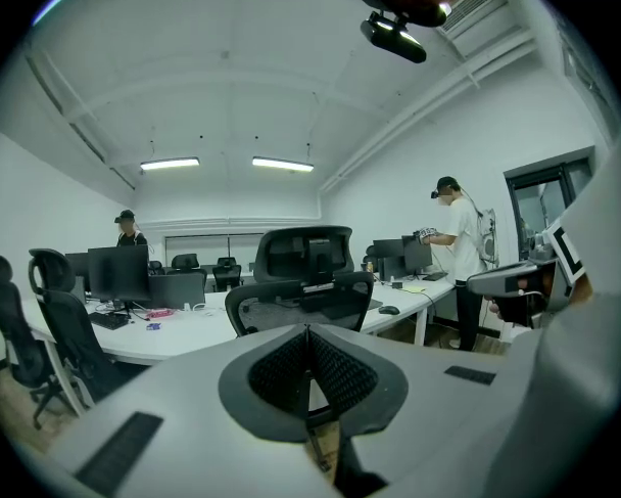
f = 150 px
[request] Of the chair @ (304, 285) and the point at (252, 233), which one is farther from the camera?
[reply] The point at (252, 233)
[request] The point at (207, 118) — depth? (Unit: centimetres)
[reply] Roughly 186.7 centimetres
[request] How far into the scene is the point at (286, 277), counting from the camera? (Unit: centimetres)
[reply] Roughly 44.2 centimetres
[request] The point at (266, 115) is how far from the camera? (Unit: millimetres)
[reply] Roughly 2118 millimetres
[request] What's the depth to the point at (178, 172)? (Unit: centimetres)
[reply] Roughly 292.2 centimetres
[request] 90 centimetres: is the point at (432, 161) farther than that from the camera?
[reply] Yes
